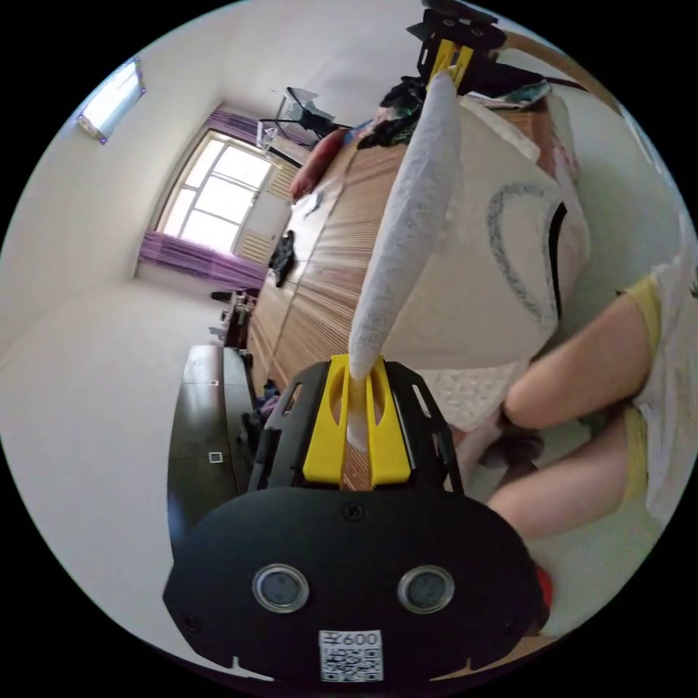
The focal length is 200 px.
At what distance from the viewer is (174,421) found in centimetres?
127.0

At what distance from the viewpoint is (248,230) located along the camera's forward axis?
169.12 inches

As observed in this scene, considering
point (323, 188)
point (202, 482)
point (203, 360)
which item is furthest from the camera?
point (203, 360)

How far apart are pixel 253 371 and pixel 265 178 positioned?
5.140 m

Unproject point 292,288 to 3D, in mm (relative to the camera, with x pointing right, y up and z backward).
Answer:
(-480, 526, -1517)

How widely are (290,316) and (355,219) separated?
79.7cm

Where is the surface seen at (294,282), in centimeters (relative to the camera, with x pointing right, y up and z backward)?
(-45.8, 56.6, -149.7)

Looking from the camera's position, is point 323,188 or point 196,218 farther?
point 196,218

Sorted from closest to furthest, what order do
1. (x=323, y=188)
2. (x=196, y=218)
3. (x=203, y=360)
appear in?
(x=323, y=188)
(x=203, y=360)
(x=196, y=218)

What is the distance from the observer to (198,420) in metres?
1.403

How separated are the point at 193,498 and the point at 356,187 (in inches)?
87.29

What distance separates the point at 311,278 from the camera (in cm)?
129.1

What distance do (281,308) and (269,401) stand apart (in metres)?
0.770

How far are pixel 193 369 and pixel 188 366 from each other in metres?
0.101

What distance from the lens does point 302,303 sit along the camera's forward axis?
1.315 m

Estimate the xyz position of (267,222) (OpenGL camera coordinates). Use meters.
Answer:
(-2.207, 3.415, -4.354)

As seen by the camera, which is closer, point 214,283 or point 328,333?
point 328,333

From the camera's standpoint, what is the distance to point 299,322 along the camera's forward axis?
51.55 inches

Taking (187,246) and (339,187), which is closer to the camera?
(339,187)

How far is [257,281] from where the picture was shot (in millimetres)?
4793

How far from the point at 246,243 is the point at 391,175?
504.0cm

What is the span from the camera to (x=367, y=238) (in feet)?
3.010

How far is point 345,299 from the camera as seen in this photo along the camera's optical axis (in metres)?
0.975
